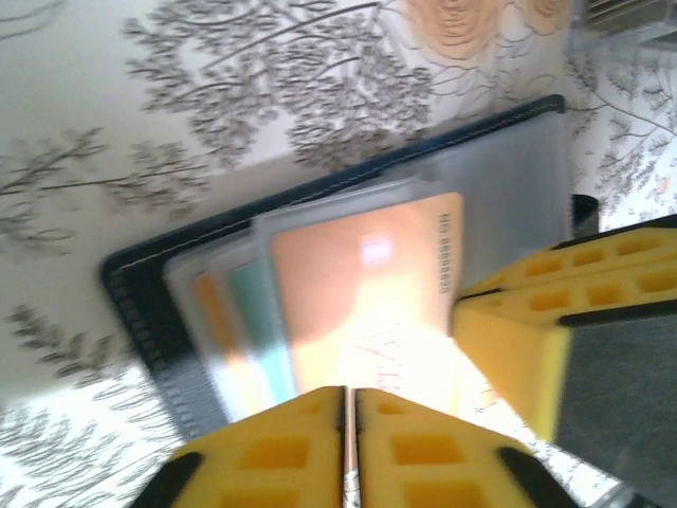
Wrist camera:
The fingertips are 1.4 in off the table.
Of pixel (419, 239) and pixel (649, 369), pixel (649, 369) is higher.
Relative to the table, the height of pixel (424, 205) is 0.7 in.
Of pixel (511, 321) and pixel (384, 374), pixel (511, 321) is higher.
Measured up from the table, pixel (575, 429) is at 2.4 in.
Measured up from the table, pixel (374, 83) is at 0.0 in.
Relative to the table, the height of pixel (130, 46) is 0.0 in.
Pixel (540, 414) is 2.1 in above the table.
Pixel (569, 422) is 2.3 in above the table.
